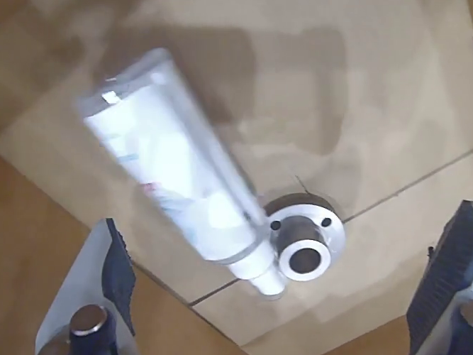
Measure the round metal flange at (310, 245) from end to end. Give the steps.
True size ≈ 4.8 cm
Edge pixels: (294, 194), (320, 275)
Size in pixels = √((320 - 294)² + (275 - 194)²) = 85 px
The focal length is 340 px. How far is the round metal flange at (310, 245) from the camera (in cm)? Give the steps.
Distance from the camera = focal length × true size / size in pixels = 340 × 4.8 / 85 = 19.2 cm
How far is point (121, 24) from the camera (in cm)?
13.7
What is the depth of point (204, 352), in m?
0.228
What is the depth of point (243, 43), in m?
0.148
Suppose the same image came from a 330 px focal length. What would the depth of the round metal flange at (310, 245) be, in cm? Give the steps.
Distance from the camera = focal length × true size / size in pixels = 330 × 4.8 / 85 = 18.6 cm
